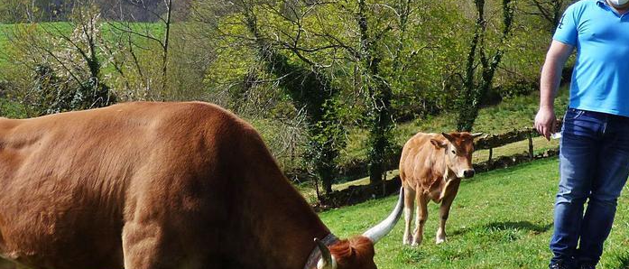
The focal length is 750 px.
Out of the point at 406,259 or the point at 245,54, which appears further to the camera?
the point at 245,54

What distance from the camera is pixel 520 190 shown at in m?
22.7

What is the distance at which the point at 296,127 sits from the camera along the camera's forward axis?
34.5 m

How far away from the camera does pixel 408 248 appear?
12.5m

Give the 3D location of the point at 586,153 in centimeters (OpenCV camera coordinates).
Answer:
(230, 16, 625)

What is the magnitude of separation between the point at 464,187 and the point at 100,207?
24183 mm

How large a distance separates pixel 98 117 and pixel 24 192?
86cm

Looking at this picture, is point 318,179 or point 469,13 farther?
point 469,13

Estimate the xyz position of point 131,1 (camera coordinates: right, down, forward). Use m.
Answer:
(-14.82, -10.77, 61.79)

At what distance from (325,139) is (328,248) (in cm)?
2906

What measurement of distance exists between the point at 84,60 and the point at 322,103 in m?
16.5

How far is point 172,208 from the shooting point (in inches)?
223

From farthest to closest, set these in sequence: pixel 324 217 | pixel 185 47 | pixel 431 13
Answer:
pixel 185 47
pixel 431 13
pixel 324 217

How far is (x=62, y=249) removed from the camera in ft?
20.2

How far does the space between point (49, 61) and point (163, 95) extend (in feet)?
22.4

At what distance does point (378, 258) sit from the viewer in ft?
40.3

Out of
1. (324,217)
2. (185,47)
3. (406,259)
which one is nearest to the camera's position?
(406,259)

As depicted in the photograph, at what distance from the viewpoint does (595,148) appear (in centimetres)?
627

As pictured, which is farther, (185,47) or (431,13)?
(185,47)

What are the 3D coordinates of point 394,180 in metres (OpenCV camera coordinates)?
(3.81, 2.20, 35.16)

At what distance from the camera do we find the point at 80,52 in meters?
43.2

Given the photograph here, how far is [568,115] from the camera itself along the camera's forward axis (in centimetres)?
633

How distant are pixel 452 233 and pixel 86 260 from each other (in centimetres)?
992
